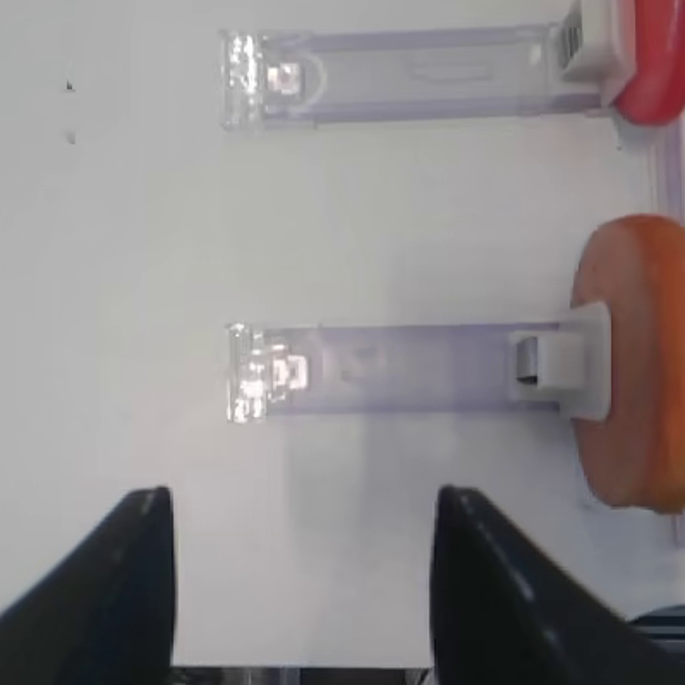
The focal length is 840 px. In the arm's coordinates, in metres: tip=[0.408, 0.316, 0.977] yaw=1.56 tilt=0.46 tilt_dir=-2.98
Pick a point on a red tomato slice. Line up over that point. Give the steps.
Red tomato slice: pixel (663, 30)
Spot straight below the gripper: (342, 441)
Offset right in the image ≈ 0.103 m
Offset up in the image ≈ 0.130 m
Image right, in the arm's axes = (cos(yaw), sin(yaw)) = (cos(1.56), sin(1.56)) = (0.011, 1.000)
Image up, in the arm's axes = (-sin(yaw), cos(yaw)) = (-1.000, 0.011)
Move = offset right * image right + offset up * image up = 0.103 * (0.011, 1.000) + 0.130 * (-1.000, 0.011) = (-0.129, 0.104) m
New position = tip + move = (0.408, 0.316) + (-0.129, 0.104) = (0.279, 0.420) m
Length of the move = sqrt((-0.129)^2 + 0.104^2) = 0.166 m
Lined up before the move (within 0.02 m)? 0.166 >= 0.02, so no
